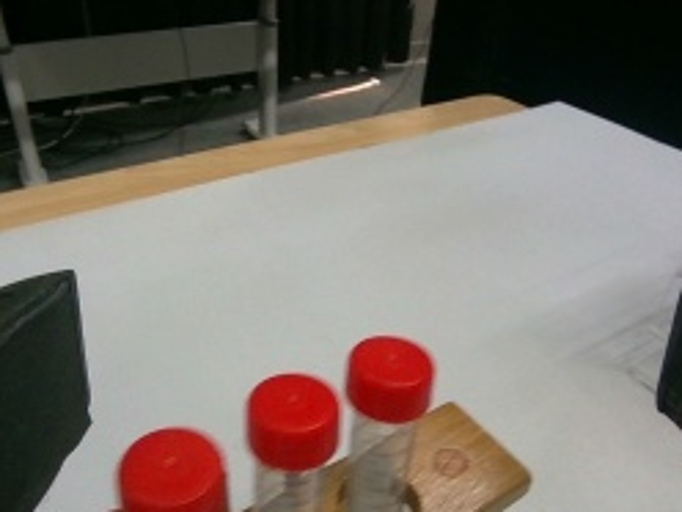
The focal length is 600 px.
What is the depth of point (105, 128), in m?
2.050
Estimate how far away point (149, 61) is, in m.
1.749
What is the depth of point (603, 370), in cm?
33.4
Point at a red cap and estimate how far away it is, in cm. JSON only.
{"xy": [292, 408], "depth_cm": 12.7}
